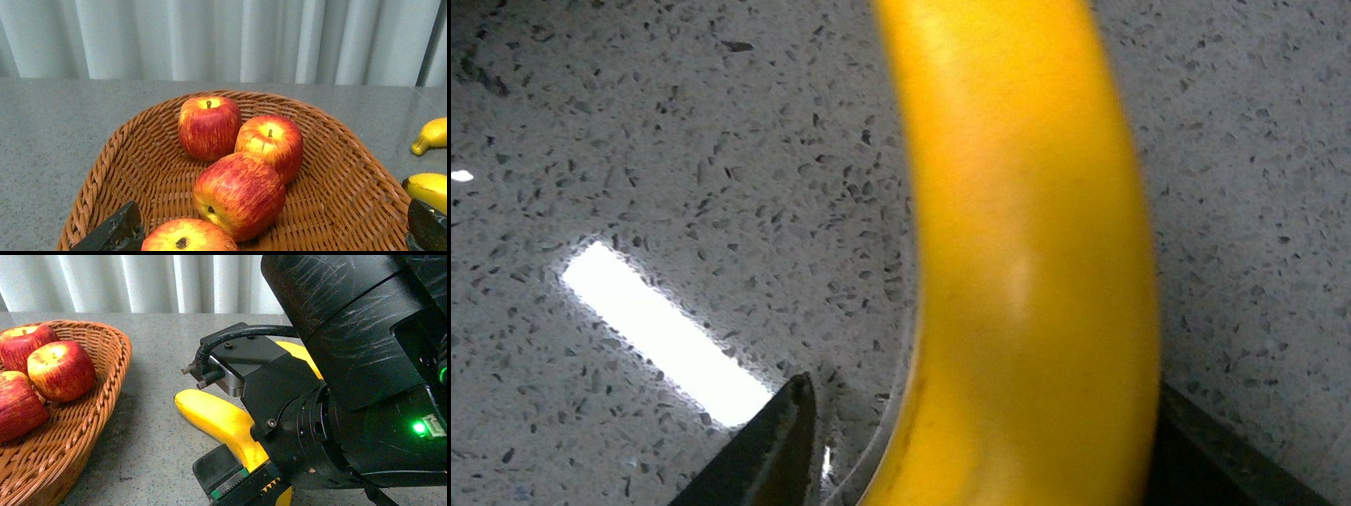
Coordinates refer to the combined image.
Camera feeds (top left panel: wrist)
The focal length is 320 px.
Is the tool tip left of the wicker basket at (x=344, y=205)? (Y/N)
Y
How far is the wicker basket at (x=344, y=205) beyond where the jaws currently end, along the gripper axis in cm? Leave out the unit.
13.5
